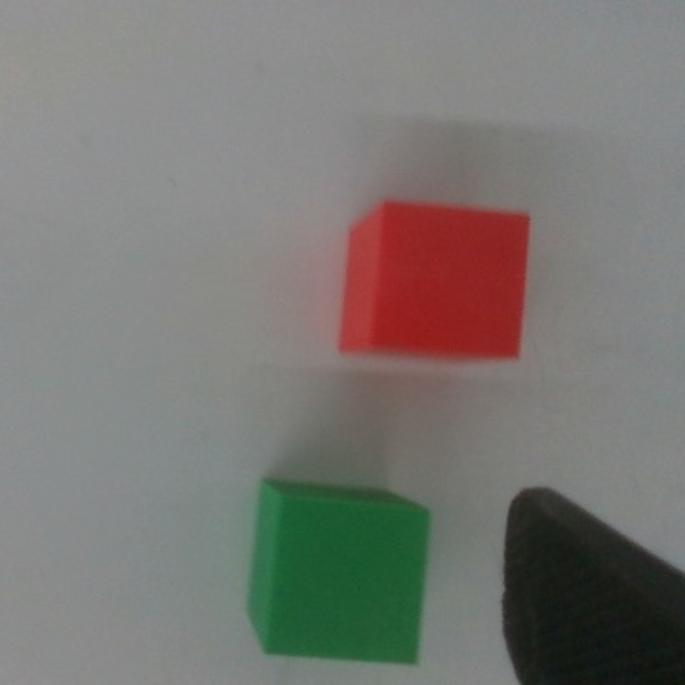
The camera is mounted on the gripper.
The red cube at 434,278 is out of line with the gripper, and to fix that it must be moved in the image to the left.
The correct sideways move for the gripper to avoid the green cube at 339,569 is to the left.
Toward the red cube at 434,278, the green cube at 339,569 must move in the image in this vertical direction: up.
